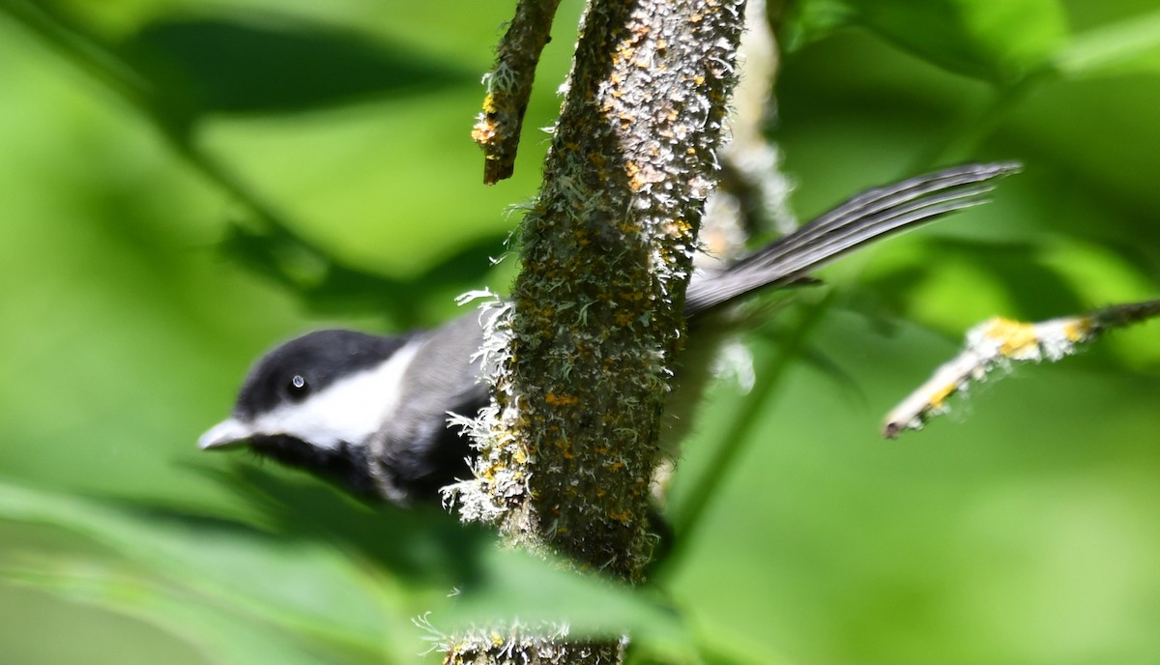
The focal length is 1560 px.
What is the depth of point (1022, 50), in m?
0.193
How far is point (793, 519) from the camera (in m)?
0.327
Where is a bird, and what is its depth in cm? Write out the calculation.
Position in the image: (436, 370)
Edges: (204, 446), (1016, 167)
Size in pixels = √((1016 - 204)² + (446 - 167)²) = 859 px
Actual size ≈ 12.8 cm
Depth = focal length × actual size / size in pixels = 1560 × 12.8 / 859 = 23.2 cm
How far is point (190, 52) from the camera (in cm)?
19.9
